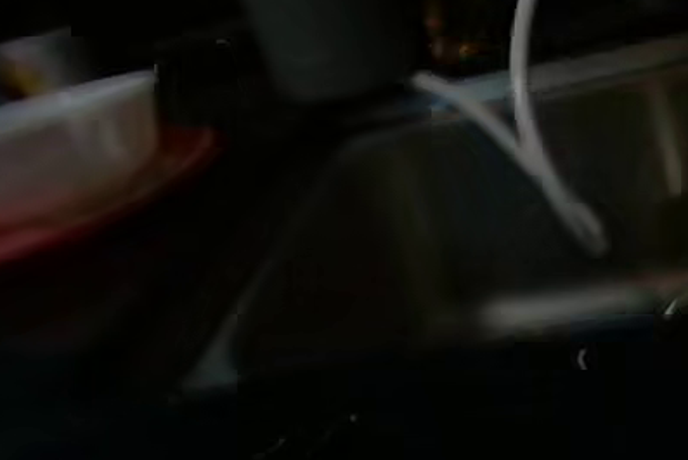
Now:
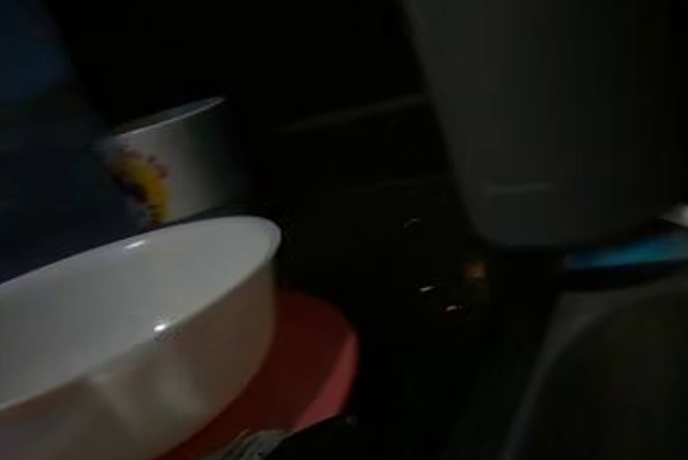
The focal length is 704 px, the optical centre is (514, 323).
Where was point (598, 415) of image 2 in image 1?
[372, 202]
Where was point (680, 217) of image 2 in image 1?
[412, 82]
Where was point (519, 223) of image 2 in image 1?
[311, 86]
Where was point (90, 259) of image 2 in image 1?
[13, 112]
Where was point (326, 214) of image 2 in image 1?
[174, 112]
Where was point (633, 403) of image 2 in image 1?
[395, 199]
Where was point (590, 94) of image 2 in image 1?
out of view
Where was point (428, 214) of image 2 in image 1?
[253, 101]
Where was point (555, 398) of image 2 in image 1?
[340, 183]
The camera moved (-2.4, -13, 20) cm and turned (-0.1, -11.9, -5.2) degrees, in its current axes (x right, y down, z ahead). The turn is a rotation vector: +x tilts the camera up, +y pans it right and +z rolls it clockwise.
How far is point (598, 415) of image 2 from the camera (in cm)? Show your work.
In image 1: (372, 202)
Lens distortion: small
Corrected for the turn = (372, 202) rotated by (0.1, 11.9, 5.2) degrees = (531, 197)
Shift in y = 197 − 415 = -218 px
Pixels from centre = 197 − 323 = -126 px
Depth = (focal length × move down − pixels from centre × move ahead) ÷ shift = (704 × (-13) − (-126) × 20) ÷ (-218) = (-9152 − (-2520)) ÷ (-218) = -6632 ÷ (-218) = 30.4 cm
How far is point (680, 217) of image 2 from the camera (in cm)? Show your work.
In image 1: (412, 82)
Lens distortion: small
Corrected for the turn = (412, 82) rotated by (0.1, 11.9, 5.2) degrees = (581, 80)
Shift in y = 80 − 217 = -137 px
Pixels from centre = 80 − 323 = -243 px
Depth = (focal length × move down − pixels from centre × move ahead) ÷ shift = (704 × (-13) − (-243) × 20) ÷ (-137) = (-9152 − (-4860)) ÷ (-137) = -4292 ÷ (-137) = 31.3 cm
